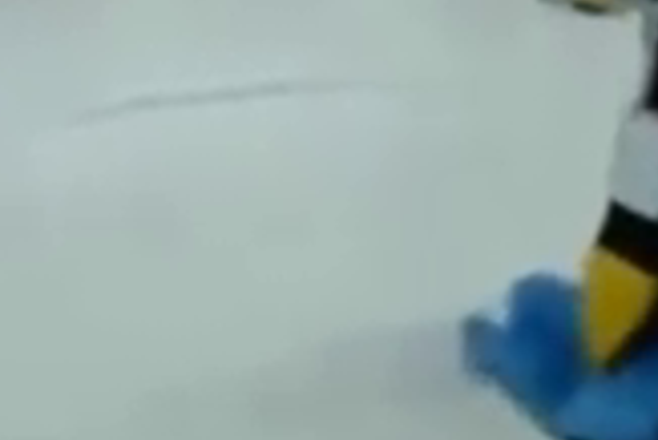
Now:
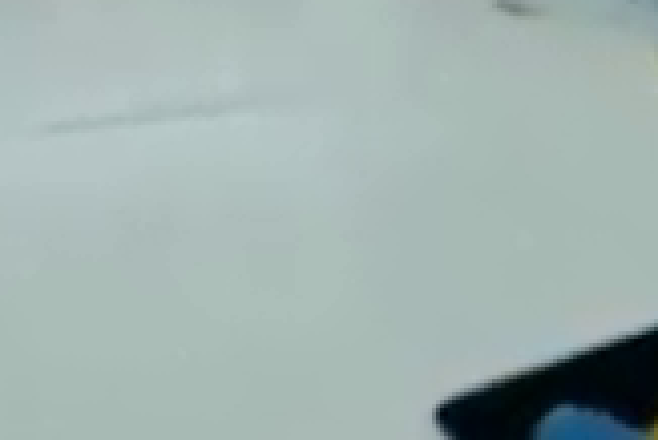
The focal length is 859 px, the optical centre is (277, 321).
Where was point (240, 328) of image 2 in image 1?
[296, 305]
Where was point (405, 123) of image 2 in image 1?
[448, 110]
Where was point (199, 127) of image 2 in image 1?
[246, 112]
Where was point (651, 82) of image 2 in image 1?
out of view
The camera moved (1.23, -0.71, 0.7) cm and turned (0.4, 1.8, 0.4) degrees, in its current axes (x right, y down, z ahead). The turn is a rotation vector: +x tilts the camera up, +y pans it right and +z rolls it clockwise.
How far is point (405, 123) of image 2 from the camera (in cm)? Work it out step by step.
Same point in image 1: (448, 110)
Lens distortion: too large to triangulate
Depth by eye: about 58.6 cm
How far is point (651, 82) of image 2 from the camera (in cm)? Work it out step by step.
Same point in image 1: out of view, so can't triangulate
Depth by eye: about 77.4 cm
